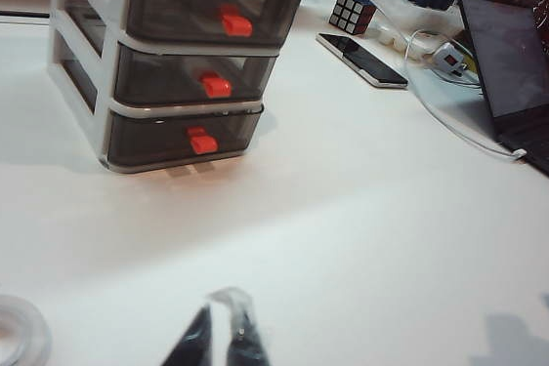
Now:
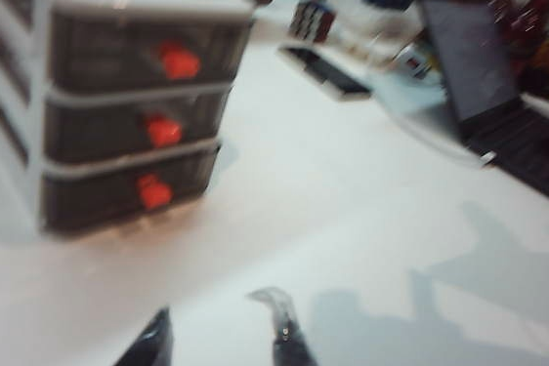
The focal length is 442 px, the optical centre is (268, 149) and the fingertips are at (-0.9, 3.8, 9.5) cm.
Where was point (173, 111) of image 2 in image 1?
[224, 71]
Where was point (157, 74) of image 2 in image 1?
[214, 33]
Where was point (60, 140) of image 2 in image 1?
[127, 83]
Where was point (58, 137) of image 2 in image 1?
[125, 80]
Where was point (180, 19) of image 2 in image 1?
out of view
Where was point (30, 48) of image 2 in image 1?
out of view
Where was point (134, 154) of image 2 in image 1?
[188, 104]
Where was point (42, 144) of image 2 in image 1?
[111, 85]
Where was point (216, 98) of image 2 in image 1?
[263, 64]
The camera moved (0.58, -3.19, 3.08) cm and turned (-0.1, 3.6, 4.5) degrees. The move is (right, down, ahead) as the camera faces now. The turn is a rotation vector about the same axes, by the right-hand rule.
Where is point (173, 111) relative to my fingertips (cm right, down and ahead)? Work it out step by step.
Match in image 1: (224, 71)
Lens distortion: small
With the camera's turn undone = (224, 71) rotated by (0.1, -3.6, -4.5) degrees = (190, 74)
Disparity in y = 74 − 111 = -37 px
Pixels from centre = 74 − 149 = -75 px
Depth = (focal length × move down − pixels from centre × move ahead) ÷ disparity = (442 × (-3.19) − (-75) × 3.08) ÷ (-37) = (-1409.98 − (-231)) ÷ (-37) = -1178.98 ÷ (-37) = 31.9 cm
Right of the camera = (x − centre x) × depth ÷ focal length = (173 − 268) × 31.9 ÷ 442 = -6.9 cm
Down from the camera = (y − centre y) × depth ÷ focal length = (111 − 149) × 31.9 ÷ 442 = -2.7 cm
Offset = (right, down, depth) − fingertips = (-6.9, -2.7, 31.9) − (-0.9, 3.8, 9.5) = (-6.0, -6.5, 22.4) cm
Between the fingers? no
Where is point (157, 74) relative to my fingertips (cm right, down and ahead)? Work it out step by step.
Match in image 1: (214, 33)
Lens distortion: small
With the camera's turn undone = (214, 33) rotated by (0.1, -3.6, -4.5) degrees = (176, 37)
Disparity in y = 37 − 74 = -37 px
Pixels from centre = 37 − 149 = -112 px
Depth = (focal length × move down − pixels from centre × move ahead) ÷ disparity = (442 × (-3.19) − (-112) × 3.08) ÷ (-37) = (-1409.98 − (-344.96)) ÷ (-37) = -1065.02 ÷ (-37) = 28.8 cm
Right of the camera = (x − centre x) × depth ÷ focal length = (157 − 268) × 28.8 ÷ 442 = -7.2 cm
Down from the camera = (y − centre y) × depth ÷ focal length = (74 − 149) × 28.8 ÷ 442 = -4.9 cm
Offset = (right, down, depth) − fingertips = (-7.2, -4.9, 28.8) − (-0.9, 3.8, 9.5) = (-6.3, -8.7, 19.3) cm
Between the fingers? no
